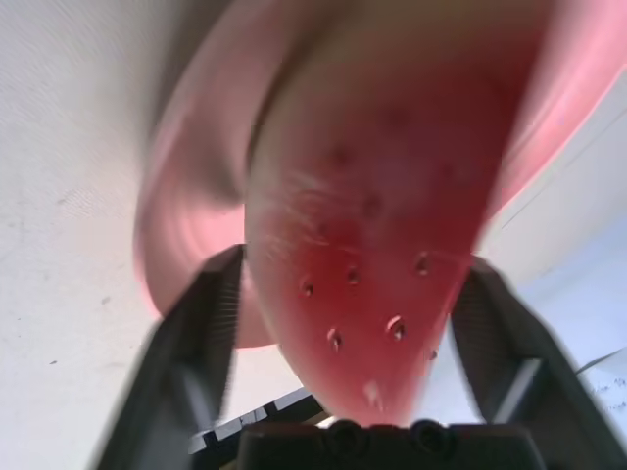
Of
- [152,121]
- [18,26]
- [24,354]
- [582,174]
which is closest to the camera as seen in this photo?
[18,26]

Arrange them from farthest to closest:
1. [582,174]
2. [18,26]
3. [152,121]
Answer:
1. [582,174]
2. [152,121]
3. [18,26]

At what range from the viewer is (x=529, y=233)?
36.2 cm

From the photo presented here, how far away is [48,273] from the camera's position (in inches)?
4.93

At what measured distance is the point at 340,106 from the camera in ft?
0.289

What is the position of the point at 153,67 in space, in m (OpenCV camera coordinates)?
(-0.036, -0.039, 0.090)

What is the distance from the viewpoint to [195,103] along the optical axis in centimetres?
9.5

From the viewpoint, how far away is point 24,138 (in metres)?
0.089

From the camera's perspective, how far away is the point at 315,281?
103 millimetres

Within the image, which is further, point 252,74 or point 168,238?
point 168,238

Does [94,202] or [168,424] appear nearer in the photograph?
[168,424]

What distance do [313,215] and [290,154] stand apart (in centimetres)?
1.7

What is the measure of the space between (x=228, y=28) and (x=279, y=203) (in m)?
0.044

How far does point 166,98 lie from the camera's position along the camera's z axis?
98mm

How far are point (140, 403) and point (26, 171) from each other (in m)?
0.066

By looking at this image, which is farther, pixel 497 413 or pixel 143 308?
pixel 143 308

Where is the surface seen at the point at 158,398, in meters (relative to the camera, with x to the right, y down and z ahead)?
(-0.028, 0.031, 0.072)

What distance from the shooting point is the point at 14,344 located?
5.75 inches

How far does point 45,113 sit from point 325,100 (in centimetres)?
6.4

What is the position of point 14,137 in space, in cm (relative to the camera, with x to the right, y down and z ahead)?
(-6.8, -2.2, 8.8)

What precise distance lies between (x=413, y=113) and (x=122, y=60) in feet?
0.214

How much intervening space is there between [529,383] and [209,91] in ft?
0.313

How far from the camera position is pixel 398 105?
82mm
